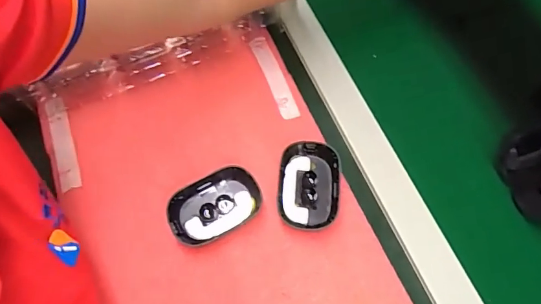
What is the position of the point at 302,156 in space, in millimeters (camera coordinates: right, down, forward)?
(33, 4, 420)

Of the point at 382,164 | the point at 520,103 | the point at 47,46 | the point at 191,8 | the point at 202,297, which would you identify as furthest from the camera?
the point at 520,103

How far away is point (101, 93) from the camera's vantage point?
0.444 metres

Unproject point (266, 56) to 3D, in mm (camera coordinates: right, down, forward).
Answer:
(-4, -109, 472)

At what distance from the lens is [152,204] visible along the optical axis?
0.409 metres

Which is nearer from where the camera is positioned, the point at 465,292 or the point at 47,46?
the point at 47,46

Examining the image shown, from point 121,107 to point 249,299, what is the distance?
0.253 metres

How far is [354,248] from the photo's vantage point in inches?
15.23

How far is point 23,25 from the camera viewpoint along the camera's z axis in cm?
25.6

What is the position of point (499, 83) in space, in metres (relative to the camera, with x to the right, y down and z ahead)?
(0.270, -0.081, 0.487)

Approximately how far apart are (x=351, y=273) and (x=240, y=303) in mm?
104

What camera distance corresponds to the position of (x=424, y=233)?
1.317ft

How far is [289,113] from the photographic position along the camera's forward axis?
17.62 inches

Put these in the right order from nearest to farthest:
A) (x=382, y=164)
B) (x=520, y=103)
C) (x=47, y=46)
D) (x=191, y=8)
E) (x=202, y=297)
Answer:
1. (x=47, y=46)
2. (x=191, y=8)
3. (x=202, y=297)
4. (x=382, y=164)
5. (x=520, y=103)

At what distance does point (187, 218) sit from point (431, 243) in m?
0.236

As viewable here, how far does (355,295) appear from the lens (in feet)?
1.213

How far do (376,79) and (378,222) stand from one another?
197 millimetres

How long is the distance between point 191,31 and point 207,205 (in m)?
0.161

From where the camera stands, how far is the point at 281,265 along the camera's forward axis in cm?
38.2

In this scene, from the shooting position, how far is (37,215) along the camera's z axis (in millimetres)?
259

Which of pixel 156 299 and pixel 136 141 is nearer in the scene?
pixel 156 299

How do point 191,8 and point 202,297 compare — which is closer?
point 191,8
